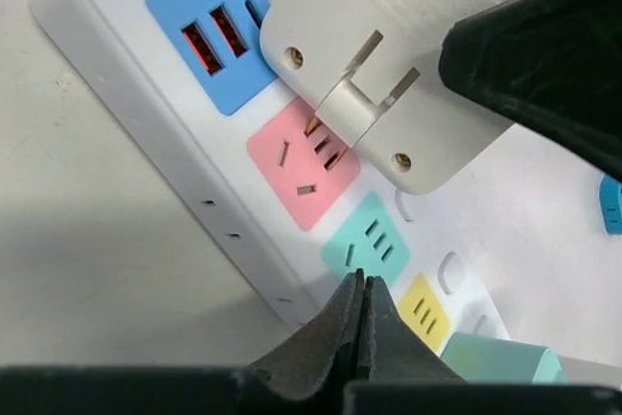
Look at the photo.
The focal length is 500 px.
Operator: how much distance between gripper fingers and the white plastic power strip located at <153, 8>
In mm, please.
Robot: 92 millimeters
